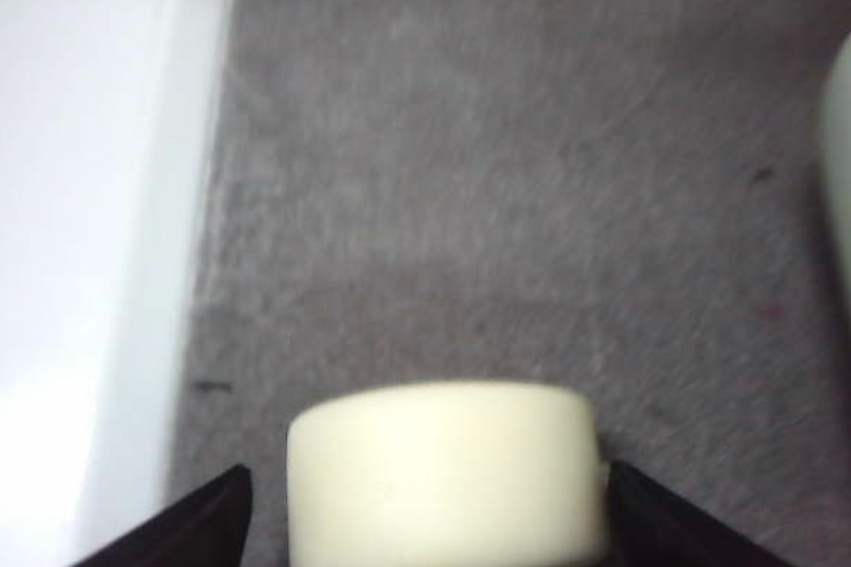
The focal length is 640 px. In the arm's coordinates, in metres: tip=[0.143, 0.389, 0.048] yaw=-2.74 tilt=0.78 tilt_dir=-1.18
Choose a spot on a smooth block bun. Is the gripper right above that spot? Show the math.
Smooth block bun: at (446, 483)
Going straight down, the gripper lands at: (434, 485)
Error right in the picture ≈ 0.002 m
Error up in the picture ≈ -0.003 m
Picture right, in the arm's axes = (cos(yaw), sin(yaw)) = (cos(-2.74), sin(-2.74)) = (-0.920, -0.391)
Picture up, in the arm's axes = (-sin(yaw), cos(yaw)) = (0.391, -0.920)
Move = error right × picture right + error up × picture up = 0.002 × (-0.920, -0.391) + (-0.003) × (0.391, -0.920) = (-0.003, 0.002) m
Goal = tip + move = (0.143, 0.389) + (-0.003, 0.002) = (0.140, 0.391) m
Distance to move = √((-0.003)² + 0.002²) = 0.004 m
Lined up (within 0.02 m)? 0.004 < 0.02, so yes
